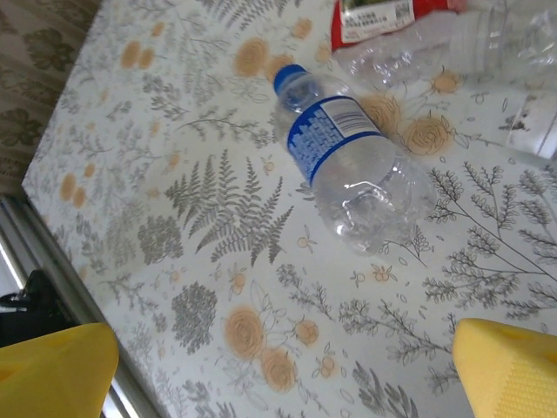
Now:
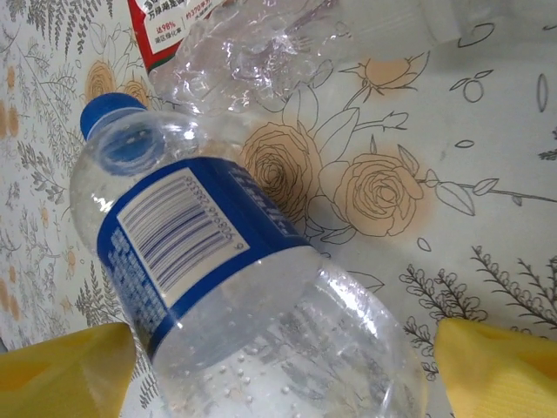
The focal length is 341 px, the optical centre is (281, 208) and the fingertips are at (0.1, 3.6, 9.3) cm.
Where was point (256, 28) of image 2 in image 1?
[401, 46]
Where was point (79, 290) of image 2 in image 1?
[174, 182]
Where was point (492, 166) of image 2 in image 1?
[480, 129]
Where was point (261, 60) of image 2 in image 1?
[392, 62]
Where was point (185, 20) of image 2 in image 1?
[363, 34]
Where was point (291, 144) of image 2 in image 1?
[385, 108]
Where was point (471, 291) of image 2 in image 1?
[459, 180]
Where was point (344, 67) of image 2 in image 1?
[425, 78]
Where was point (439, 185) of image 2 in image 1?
[456, 135]
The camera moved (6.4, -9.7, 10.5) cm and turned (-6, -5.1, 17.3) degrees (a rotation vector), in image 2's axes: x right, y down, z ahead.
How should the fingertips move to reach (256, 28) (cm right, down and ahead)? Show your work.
In image 1: (401, 46)
Lens distortion: small
With the camera's turn undone = (401, 46) rotated by (6, 5.1, -17.3) degrees = (379, -42)
Disparity in x = 379 - 256 = 123 px
Pixels from centre = 379 - 281 = 98 px
Depth = (focal length · move right - pixels from centre · move ahead) / disparity = (341 · 6.4 - 98 · 10.5) / 123 = (2182.4 - 1029) / 123 = 1153.4 / 123 = 9.4 cm
Right of the camera = (x - centre x) · depth / focal length = (256 - 281) · 9.4 / 341 = -0.7 cm
Down from the camera = (y - centre y) · depth / focal length = (28 - 208) · 9.4 / 341 = -5.0 cm
From the fingertips = (right, down, depth) - fingertips = (-0.7, -5.0, 9.4) - (0.1, 3.6, 9.3) = (-0.8, -8.6, 0.1) cm
Is that point where the fingertips would close? no
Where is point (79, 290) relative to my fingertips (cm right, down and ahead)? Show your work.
In image 1: (174, 182)
Lens distortion: small
With the camera's turn undone = (174, 182) rotated by (6, 5.1, -17.3) degrees = (197, 175)
Disparity in x = 197 - 79 = 118 px
Pixels from centre = 197 - 281 = -84 px
Depth = (focal length · move right - pixels from centre · move ahead) / disparity = (341 · 6.4 - (-84) · 10.5) / 118 = (2182.4 - (-882)) / 118 = 3064.4 / 118 = 26.0 cm
Right of the camera ≈ -15.6 cm
Down from the camera ≈ 6.3 cm
From the fingertips = (right, down, depth) - fingertips = (-15.6, 6.3, 26.0) - (0.1, 3.6, 9.3) = (-15.7, 2.7, 16.7) cm
Is that point where the fingertips would close? no
